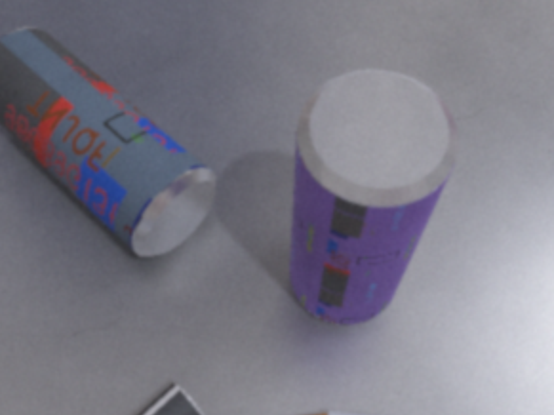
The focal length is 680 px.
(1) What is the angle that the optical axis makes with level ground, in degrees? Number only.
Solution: 64
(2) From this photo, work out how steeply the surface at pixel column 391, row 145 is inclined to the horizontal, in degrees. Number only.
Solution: 0
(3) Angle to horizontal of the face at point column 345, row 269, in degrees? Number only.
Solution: 90
